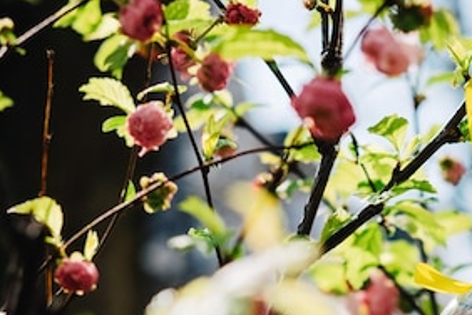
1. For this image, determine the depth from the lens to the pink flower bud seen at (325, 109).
Roughly 22.9 inches
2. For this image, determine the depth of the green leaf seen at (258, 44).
Roughly 22.5 inches
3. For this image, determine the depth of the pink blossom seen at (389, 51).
Roughly 23.9 inches
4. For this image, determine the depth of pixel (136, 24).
Roughly 24.8 inches
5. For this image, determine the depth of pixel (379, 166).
Roughly 29.5 inches
